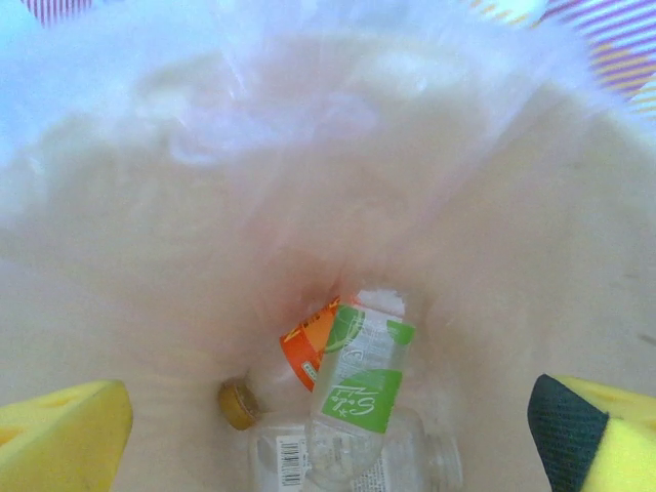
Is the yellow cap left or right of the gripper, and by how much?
7.3 cm left, approximately.
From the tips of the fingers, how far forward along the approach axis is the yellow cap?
17.3 cm along the approach axis.
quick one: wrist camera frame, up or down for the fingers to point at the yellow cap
It's down.
